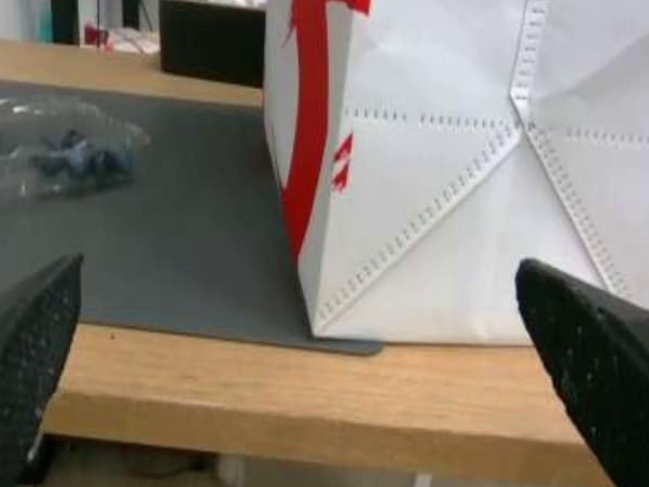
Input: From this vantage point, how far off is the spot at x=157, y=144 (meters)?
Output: 0.50 meters
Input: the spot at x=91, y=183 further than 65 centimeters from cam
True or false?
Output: false
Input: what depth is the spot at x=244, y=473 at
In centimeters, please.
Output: 122 centimeters
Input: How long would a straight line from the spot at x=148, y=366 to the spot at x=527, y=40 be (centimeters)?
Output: 22 centimeters
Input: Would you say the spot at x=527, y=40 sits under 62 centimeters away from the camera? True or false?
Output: true
